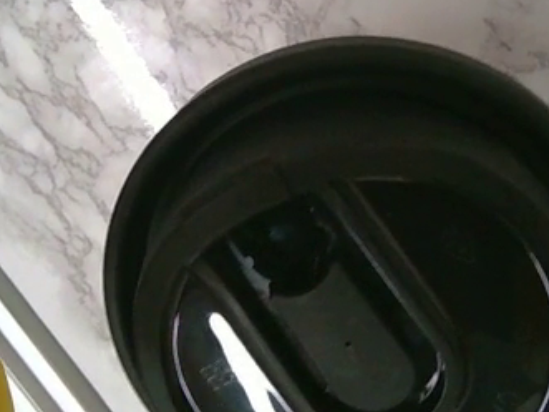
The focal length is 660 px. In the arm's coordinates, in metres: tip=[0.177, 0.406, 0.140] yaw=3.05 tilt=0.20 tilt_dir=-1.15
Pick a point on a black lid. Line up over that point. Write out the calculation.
Black lid: at (360, 284)
Where the gripper would land: (293, 362)
Gap right in the picture ≈ 0.010 m
Gap up in the picture ≈ 0.014 m
Picture right, in the arm's axes = (cos(yaw), sin(yaw)) = (cos(3.05), sin(3.05)) = (-0.996, 0.091)
Picture up, in the arm's axes = (-sin(yaw), cos(yaw)) = (-0.091, -0.996)
Move = gap right × picture right + gap up × picture up = 0.010 × (-0.996, 0.091) + 0.014 × (-0.091, -0.996) = (-0.011, -0.013) m
Goal = tip + move = (0.177, 0.406) + (-0.011, -0.013) = (0.166, 0.393) m
Length of the move = √((-0.011)² + (-0.013)²) = 0.017 m
Already lined up (within 0.02 m)? 0.017 < 0.02, so yes
